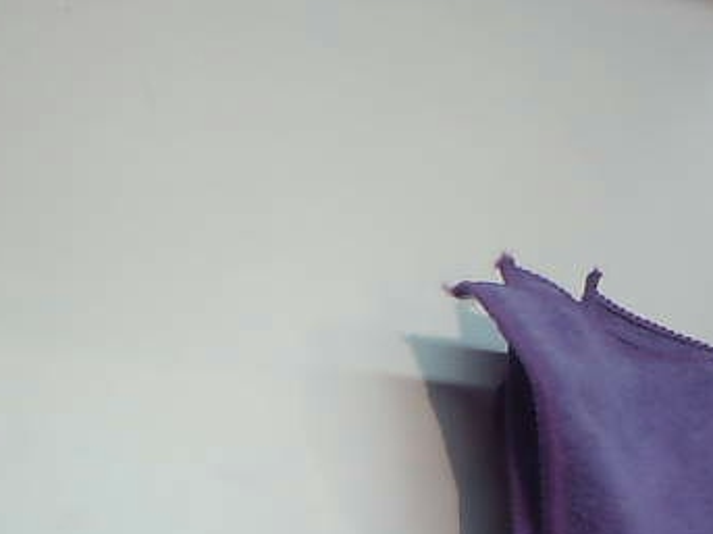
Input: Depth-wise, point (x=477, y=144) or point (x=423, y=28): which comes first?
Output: point (x=477, y=144)
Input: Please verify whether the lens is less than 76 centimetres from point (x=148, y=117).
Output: yes
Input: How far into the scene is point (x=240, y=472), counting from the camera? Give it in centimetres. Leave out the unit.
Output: 22.7
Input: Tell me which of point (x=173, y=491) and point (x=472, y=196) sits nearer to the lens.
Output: point (x=173, y=491)
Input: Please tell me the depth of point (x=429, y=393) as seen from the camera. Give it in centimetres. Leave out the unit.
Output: 27.3
